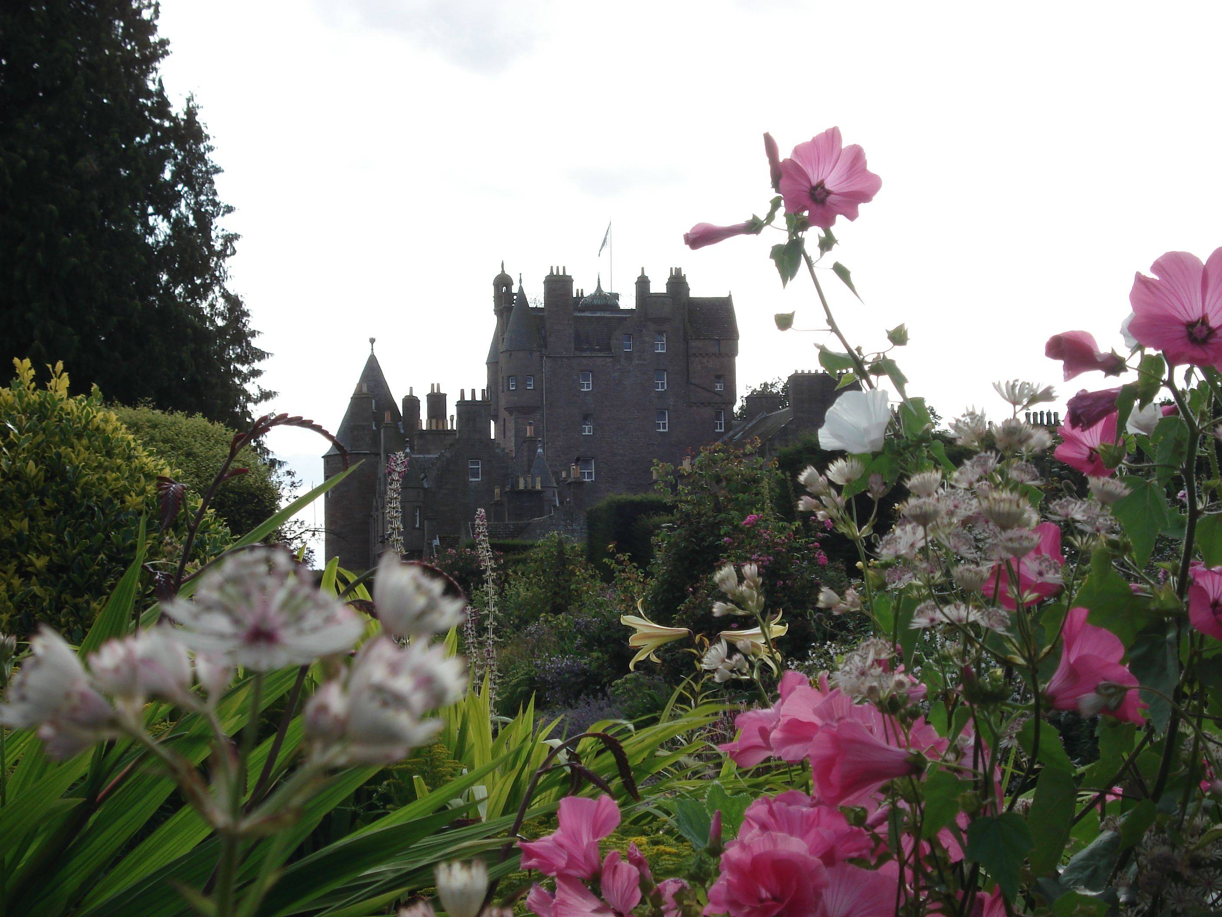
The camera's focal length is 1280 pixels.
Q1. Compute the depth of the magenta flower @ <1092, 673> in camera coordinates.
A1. 649 millimeters.

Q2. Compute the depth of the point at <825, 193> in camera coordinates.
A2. 688 millimeters.

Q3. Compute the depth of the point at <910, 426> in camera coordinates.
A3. 677 millimeters.

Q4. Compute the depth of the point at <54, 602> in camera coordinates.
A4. 934 millimeters.

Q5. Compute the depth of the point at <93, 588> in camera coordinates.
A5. 941 millimeters.

